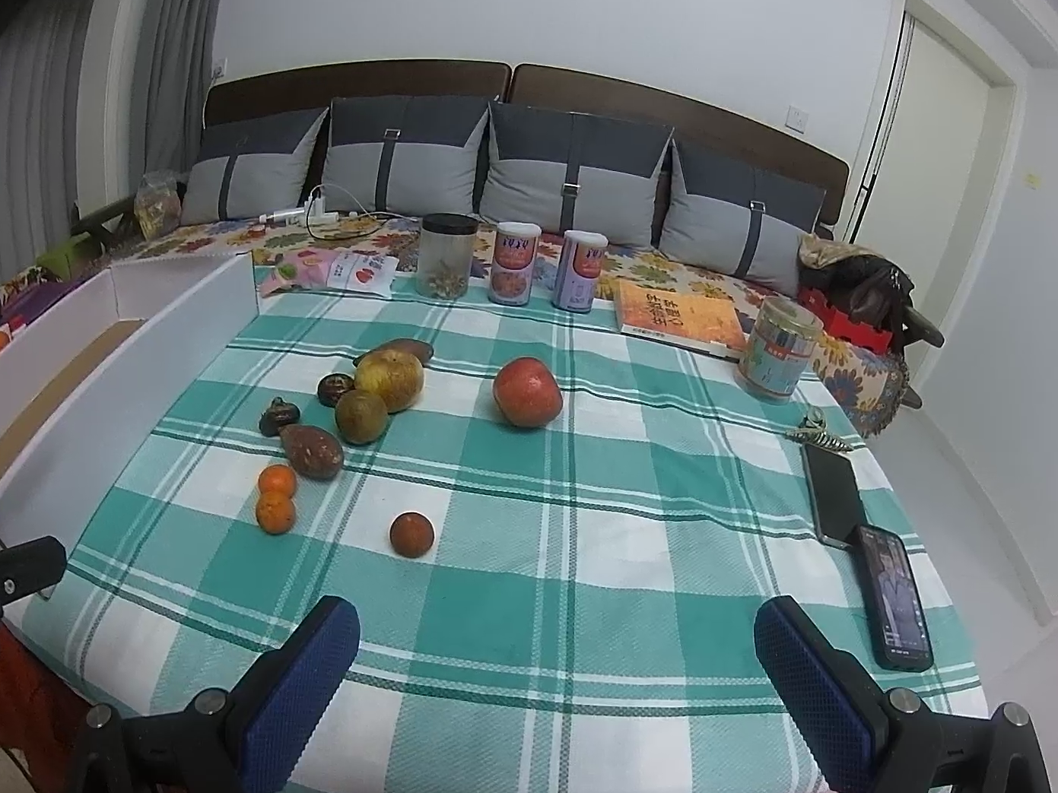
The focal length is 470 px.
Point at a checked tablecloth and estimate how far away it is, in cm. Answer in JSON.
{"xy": [608, 550], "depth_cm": 36.1}
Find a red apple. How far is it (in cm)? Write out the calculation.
Location: (528, 391)
Edges: (510, 362), (543, 427)
Size in the image = √((543 - 510)² + (427 - 362)²) = 73 px
True size ≈ 6.8 cm
Distance from the camera = focal length × true size / size in the image = 470 × 6.8 / 73 = 43.8 cm
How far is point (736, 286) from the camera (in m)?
1.322
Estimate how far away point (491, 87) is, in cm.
118.4
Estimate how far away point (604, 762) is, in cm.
23.5
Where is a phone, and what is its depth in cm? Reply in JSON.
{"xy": [894, 597], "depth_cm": 34.4}
